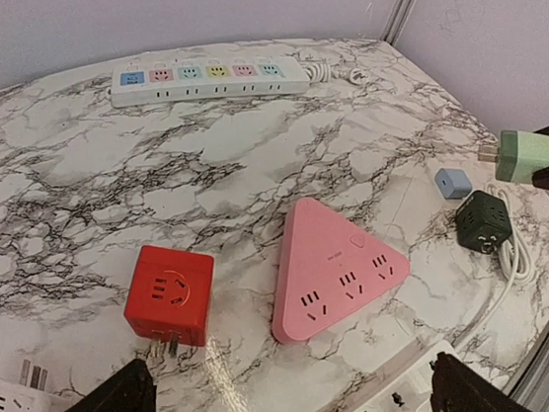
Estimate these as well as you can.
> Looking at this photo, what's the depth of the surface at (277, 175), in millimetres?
Around 398 millimetres.
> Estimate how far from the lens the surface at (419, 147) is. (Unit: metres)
Around 0.498 metres.
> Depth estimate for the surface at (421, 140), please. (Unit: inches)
Around 20.2 inches.
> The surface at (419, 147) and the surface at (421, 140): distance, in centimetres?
Around 2.5 centimetres.
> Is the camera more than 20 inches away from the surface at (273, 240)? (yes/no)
No.
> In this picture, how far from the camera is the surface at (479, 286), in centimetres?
Around 35.2 centimetres.
